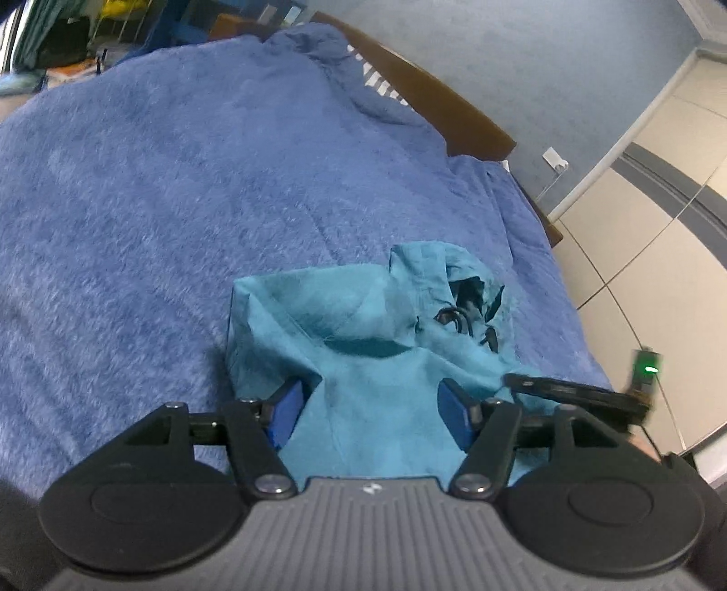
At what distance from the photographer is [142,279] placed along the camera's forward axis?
294 mm

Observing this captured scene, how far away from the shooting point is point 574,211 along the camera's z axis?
2182 millimetres

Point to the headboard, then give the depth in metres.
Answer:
(454,108), 1.873 metres

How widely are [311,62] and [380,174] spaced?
0.912 metres

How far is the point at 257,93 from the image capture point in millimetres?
808

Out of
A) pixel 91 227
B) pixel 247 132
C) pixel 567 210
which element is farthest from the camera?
pixel 567 210

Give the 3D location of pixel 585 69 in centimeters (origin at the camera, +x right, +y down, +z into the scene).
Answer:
(152.1, -163.1, 159.0)

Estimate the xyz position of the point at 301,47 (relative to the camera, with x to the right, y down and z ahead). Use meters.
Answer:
(-0.324, -1.244, 1.298)

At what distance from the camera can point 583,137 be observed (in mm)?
1934

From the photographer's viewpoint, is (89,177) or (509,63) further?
(509,63)

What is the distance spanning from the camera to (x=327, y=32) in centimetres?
132.2

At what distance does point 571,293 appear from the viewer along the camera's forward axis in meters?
1.877

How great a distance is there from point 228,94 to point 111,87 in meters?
0.353

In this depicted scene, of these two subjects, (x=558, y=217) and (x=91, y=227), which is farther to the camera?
(x=558, y=217)

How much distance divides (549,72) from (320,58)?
5.055ft

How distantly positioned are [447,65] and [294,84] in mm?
1305

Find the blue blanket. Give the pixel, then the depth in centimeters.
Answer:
[159, 204], 36.8 centimeters

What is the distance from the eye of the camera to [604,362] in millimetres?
1424

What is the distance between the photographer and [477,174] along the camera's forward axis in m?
1.549
